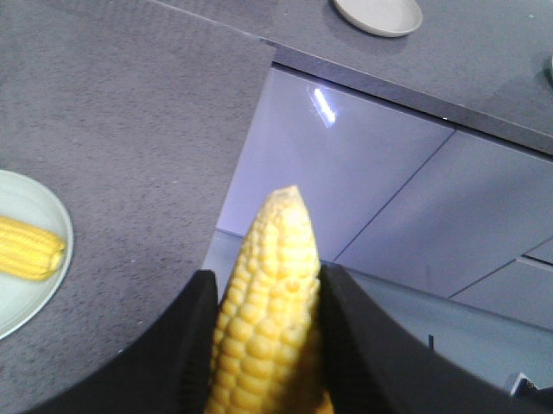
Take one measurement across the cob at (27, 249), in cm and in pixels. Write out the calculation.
Physical size ≈ 4.9 cm
Edge pixels: (20, 277), (34, 226)
Size in pixels = √((34 - 20)² + (277 - 226)²) = 53 px
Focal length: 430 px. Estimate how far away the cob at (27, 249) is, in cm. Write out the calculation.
Distance = focal length · physical size / size in pixels = 430 · 4.9 / 53 = 39.8 cm
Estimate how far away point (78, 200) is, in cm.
49.4
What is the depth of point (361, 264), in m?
1.33
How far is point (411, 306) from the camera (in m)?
1.50
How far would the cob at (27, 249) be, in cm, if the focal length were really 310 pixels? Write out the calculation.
Distance = focal length · physical size / size in pixels = 310 · 4.9 / 53 = 28.7 cm
